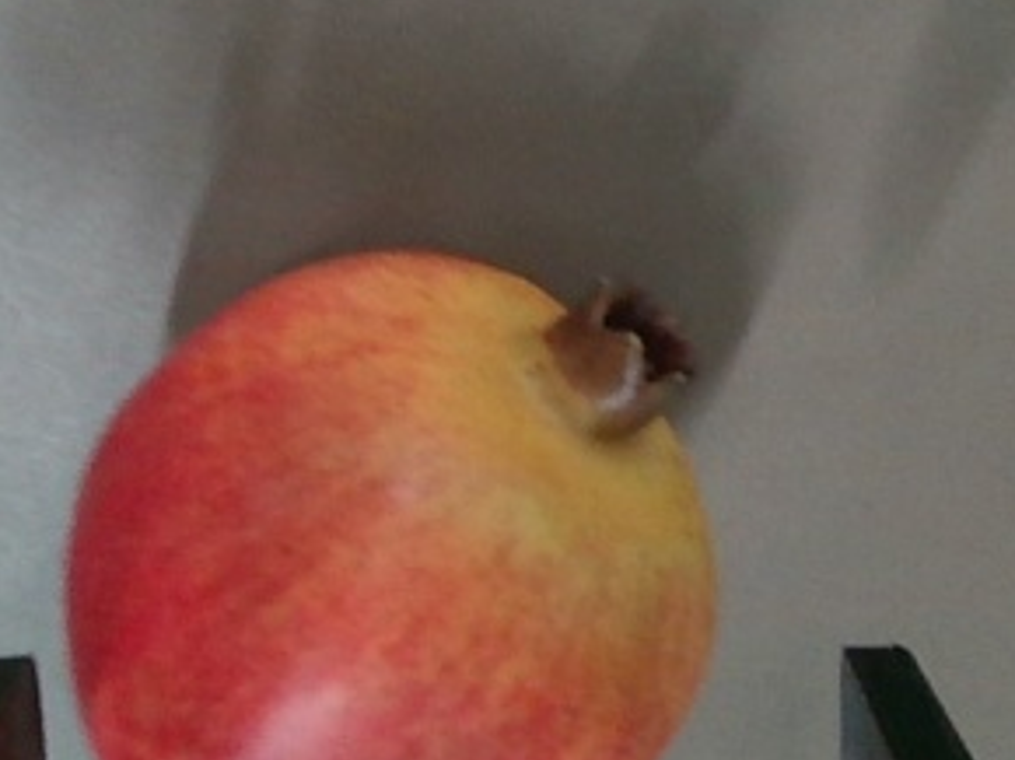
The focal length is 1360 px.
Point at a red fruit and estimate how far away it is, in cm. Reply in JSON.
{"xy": [390, 569], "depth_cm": 14.1}
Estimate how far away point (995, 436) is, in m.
0.22
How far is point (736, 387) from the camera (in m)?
0.21
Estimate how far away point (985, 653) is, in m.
0.23
